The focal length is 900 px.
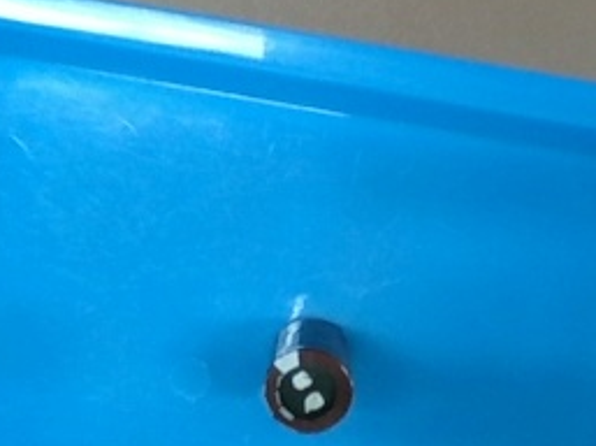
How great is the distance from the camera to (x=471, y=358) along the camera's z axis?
1.107ft

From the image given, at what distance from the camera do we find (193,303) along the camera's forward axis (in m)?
0.34

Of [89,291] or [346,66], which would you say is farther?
[89,291]

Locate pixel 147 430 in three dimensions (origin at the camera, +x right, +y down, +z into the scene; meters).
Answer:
(-0.059, 0.081, 0.346)

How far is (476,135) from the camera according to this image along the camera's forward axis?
324mm

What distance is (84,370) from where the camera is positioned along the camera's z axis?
13.54 inches

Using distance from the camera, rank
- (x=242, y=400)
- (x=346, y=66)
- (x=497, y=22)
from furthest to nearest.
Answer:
1. (x=242, y=400)
2. (x=497, y=22)
3. (x=346, y=66)

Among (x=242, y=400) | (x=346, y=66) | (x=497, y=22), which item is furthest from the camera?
(x=242, y=400)

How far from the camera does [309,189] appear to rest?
33.1 cm

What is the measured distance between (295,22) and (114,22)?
0.213 feet

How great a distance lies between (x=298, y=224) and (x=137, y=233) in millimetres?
60

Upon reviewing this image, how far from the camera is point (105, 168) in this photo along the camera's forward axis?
0.33 metres

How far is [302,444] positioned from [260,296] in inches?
2.40

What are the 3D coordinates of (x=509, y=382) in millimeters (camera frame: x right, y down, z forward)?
(79, 60, 338)

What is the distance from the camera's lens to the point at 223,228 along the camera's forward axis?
33.4 cm

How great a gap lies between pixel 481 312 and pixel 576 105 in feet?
0.27

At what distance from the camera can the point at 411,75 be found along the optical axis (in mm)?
296

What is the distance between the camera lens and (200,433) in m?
0.35

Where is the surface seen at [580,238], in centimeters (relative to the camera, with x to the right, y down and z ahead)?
(10.3, 0.6, 32.9)

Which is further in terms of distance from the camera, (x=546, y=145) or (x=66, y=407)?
(x=66, y=407)

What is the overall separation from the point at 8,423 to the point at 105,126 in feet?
0.41

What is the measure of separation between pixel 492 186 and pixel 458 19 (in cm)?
6.0
